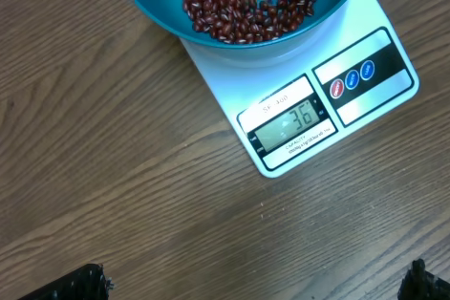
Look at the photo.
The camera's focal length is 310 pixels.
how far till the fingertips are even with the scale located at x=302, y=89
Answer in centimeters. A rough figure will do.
19 centimeters

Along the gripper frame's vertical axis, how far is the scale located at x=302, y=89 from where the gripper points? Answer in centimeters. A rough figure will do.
up: 2 centimeters

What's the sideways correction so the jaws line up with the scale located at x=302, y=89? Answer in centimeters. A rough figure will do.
right: 4 centimeters

